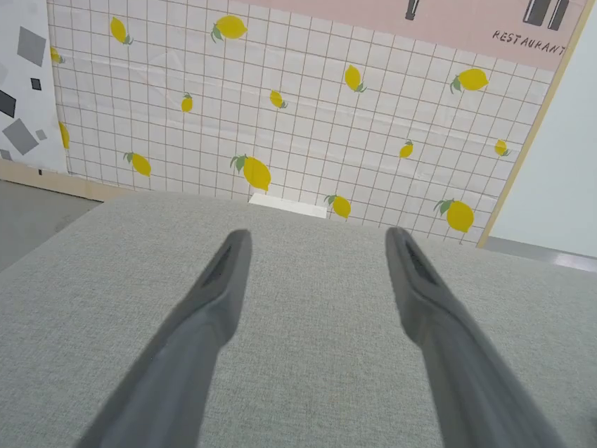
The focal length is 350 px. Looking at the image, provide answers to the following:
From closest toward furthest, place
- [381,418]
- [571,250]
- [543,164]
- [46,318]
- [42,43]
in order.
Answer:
[381,418]
[46,318]
[42,43]
[543,164]
[571,250]

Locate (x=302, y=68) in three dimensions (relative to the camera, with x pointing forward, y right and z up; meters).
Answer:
(0.813, 0.008, 0.376)

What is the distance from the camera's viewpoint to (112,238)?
35.9 cm

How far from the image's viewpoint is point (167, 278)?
306 millimetres

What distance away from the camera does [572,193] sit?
1.062 metres

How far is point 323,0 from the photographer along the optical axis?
0.741 meters

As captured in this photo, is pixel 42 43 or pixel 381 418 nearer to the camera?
pixel 381 418

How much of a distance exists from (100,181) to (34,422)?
0.966 metres

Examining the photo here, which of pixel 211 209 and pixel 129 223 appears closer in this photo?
pixel 129 223

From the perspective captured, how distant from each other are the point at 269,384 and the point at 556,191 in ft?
3.957

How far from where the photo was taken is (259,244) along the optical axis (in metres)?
0.373

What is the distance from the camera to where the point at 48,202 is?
1017 mm

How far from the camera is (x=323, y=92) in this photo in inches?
32.81

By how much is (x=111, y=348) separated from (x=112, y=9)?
0.870 metres

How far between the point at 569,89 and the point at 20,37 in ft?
4.839

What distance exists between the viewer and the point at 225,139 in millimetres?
916

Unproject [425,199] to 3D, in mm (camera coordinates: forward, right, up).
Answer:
(934, 348, 70)

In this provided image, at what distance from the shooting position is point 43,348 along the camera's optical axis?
234 millimetres

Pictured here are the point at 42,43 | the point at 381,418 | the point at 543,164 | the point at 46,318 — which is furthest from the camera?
the point at 543,164

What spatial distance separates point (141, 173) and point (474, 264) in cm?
90.6

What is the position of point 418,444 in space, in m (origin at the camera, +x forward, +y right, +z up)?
(0.208, 0.073, -0.135)

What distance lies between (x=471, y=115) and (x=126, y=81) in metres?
0.874

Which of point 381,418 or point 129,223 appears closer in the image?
point 381,418
